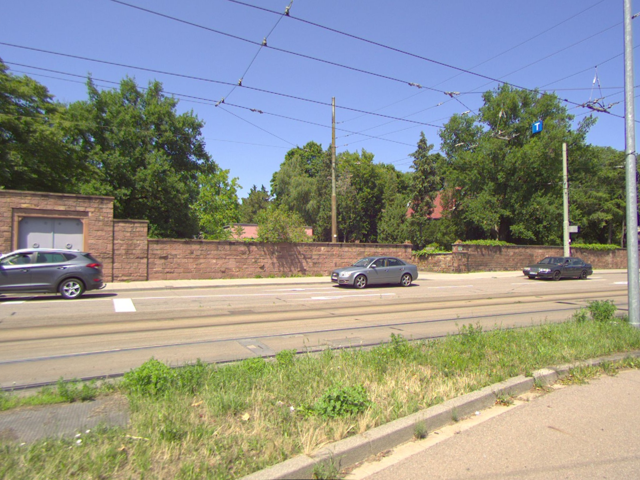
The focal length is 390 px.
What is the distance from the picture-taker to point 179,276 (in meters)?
19.6

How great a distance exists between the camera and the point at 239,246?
21047 mm

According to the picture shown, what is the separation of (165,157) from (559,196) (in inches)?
1575

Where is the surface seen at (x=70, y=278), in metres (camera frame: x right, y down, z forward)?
(-8.25, 1.22, 12.80)

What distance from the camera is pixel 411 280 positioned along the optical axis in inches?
772

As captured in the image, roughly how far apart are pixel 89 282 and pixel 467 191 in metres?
42.1

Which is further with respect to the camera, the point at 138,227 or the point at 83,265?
the point at 138,227

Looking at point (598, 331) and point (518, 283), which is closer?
point (598, 331)

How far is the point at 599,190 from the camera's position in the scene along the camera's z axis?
140ft

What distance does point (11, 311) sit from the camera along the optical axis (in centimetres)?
1004

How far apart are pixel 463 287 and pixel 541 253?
64.0 feet

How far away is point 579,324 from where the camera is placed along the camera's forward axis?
6.84m

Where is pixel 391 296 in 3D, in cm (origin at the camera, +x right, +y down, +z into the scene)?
(250, 189, 1387)

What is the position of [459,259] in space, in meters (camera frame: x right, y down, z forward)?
(10.13, 1.35, 28.84)

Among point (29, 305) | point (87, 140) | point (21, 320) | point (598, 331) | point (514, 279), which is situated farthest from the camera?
point (87, 140)

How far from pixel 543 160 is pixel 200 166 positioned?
36.0m

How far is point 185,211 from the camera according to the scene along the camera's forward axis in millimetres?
34058

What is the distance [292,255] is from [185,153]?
73.6 feet

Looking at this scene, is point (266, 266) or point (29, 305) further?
point (266, 266)

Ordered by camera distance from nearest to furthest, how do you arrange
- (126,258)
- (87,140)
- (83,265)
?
(83,265)
(126,258)
(87,140)

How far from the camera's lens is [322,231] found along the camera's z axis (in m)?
46.5

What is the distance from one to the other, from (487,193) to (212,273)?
106ft

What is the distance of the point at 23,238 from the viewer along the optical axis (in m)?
16.8
